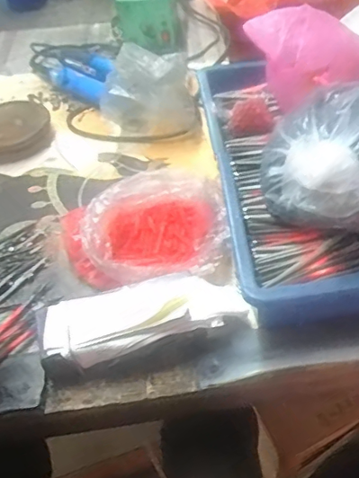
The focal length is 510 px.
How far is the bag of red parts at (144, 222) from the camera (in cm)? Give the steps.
Endpoints: (62, 242), (224, 210)
Physical size ≈ 17.6 cm
Size in the image = √((224 − 62)² + (242 − 210)²) = 165 px
Depth = focal length × physical size / size in the image = 510 × 17.6 / 165 = 54.4 cm
